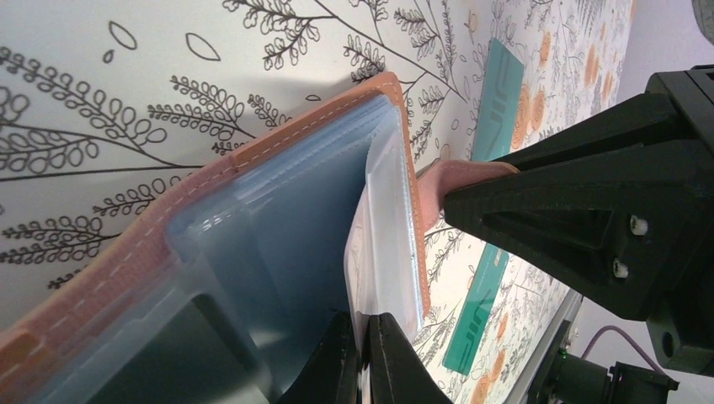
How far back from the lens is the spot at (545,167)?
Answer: It's roughly 4.8 in from the lens.
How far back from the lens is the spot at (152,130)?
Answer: It's roughly 2.5 in from the lens.
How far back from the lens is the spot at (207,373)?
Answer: It's roughly 2.9 in from the lens.
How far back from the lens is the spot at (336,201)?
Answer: It's roughly 3.7 in from the lens.
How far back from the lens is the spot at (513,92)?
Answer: It's roughly 7.9 in from the lens.
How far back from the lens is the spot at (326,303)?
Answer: It's roughly 3.9 in from the lens.
